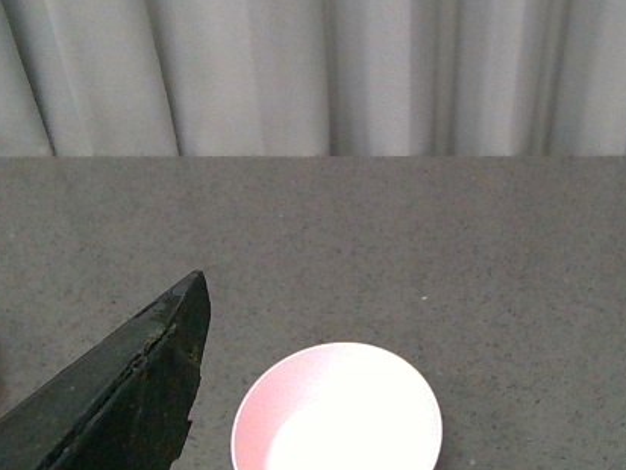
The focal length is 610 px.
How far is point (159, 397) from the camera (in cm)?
8.2
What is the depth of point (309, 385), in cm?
40.6
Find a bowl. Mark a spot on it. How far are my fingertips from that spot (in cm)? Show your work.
Where the fingertips would meet: at (442, 287), depth ~ 10.0 cm
Bowl: at (335, 425), depth ~ 39.8 cm
Ahead = object depth - fingertip depth = 39.8 - 10.0 = 29.8 cm
Right of the fingertips ~ -4.7 cm
Down from the fingertips ~ 15.9 cm
Total distance = sqrt(ahead**2 + right**2 + down**2) = sqrt(29.8**2 + (-4.7)**2 + 15.9**2) = 34.1 cm
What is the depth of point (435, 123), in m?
0.71
